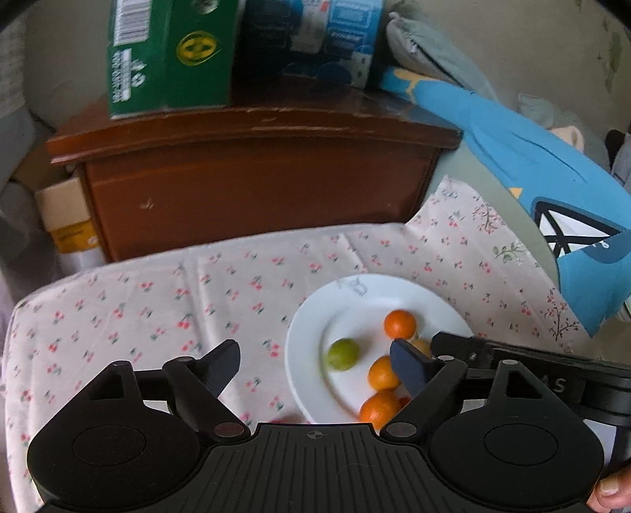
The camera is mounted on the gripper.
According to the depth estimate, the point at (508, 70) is 65.1cm from the camera.
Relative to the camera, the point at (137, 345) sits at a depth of 23.4cm.
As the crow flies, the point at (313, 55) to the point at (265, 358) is 47.2cm.
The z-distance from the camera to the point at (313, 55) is 40.2cm.
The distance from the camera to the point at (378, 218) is 42.2cm.
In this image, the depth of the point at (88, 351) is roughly 21.4cm.
